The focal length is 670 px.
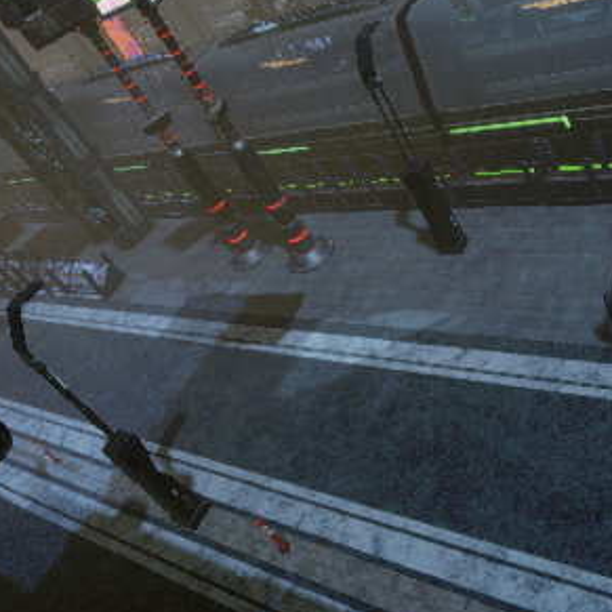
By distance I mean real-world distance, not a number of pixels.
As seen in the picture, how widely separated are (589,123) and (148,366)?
1294cm

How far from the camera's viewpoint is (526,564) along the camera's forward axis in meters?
10.3

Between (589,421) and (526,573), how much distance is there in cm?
261

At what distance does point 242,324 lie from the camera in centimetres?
1823

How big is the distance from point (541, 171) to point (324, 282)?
6210mm

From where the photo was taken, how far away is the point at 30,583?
15641 mm

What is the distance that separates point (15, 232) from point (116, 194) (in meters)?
9.79

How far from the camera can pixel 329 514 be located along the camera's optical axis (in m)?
12.8

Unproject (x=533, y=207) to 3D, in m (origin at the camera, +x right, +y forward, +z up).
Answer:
(5.51, 15.53, 2.41)

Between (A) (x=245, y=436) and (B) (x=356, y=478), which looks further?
(A) (x=245, y=436)

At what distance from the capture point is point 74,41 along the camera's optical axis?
4348 centimetres

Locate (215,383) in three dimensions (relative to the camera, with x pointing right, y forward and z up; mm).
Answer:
(-2054, 17101, -1697)

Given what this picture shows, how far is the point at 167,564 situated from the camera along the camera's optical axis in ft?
46.0

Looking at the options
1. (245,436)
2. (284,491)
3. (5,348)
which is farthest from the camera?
(5,348)

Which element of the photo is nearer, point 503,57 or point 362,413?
point 362,413

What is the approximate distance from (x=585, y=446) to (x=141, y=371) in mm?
11989

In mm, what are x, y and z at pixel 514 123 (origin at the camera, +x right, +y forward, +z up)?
(5177, 15666, 4544)

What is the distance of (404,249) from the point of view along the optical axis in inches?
668

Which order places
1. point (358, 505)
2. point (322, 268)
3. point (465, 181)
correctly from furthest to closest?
point (322, 268), point (465, 181), point (358, 505)

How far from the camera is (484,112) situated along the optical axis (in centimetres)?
1591

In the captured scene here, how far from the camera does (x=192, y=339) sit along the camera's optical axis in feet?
62.2

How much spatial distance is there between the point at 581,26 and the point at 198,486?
13153mm

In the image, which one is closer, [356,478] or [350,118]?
[356,478]
